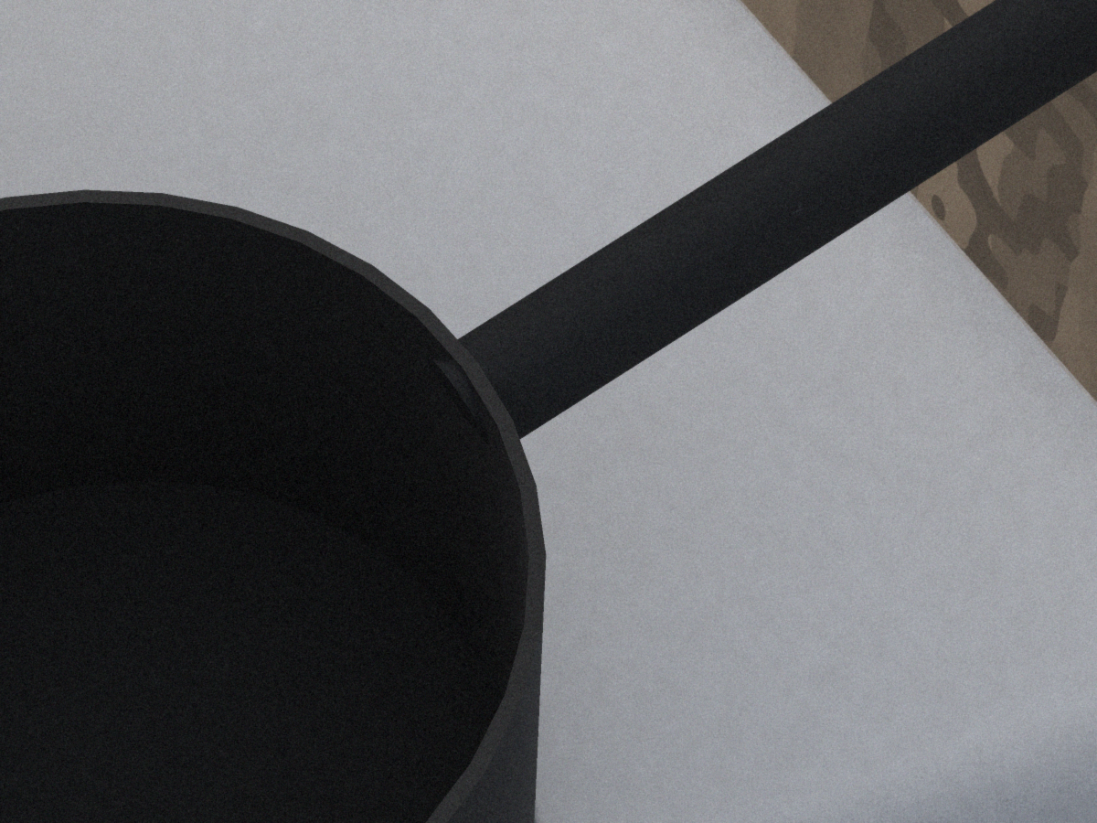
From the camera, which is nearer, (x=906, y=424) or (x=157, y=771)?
(x=157, y=771)

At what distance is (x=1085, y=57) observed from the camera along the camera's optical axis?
0.62m

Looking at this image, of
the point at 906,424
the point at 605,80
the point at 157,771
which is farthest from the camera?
the point at 605,80

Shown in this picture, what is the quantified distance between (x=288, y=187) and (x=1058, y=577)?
0.20 metres

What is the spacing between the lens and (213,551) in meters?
0.68

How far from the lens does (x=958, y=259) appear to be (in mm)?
731

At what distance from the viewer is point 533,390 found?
1.963 feet

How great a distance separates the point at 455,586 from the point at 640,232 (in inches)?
3.68

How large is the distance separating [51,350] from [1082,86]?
311 mm

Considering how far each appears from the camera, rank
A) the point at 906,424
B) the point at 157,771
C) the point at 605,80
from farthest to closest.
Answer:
the point at 605,80 > the point at 906,424 > the point at 157,771

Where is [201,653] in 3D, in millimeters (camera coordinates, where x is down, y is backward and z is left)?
(49, -668, 71)

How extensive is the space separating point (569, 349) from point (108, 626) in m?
0.13

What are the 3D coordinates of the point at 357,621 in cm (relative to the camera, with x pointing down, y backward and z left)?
(4.3, -67.2, 3.9)

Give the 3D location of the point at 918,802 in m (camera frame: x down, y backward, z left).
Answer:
(0.078, -0.653, -0.074)

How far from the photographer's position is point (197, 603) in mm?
675

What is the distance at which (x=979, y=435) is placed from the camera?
70.4 cm

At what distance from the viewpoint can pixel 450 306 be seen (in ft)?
2.38

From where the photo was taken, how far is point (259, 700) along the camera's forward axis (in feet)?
2.17

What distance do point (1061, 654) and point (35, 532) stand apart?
21.5 cm

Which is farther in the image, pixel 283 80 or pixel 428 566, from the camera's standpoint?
pixel 283 80

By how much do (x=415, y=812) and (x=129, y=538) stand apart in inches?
3.51

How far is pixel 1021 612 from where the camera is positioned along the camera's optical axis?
2.225 feet
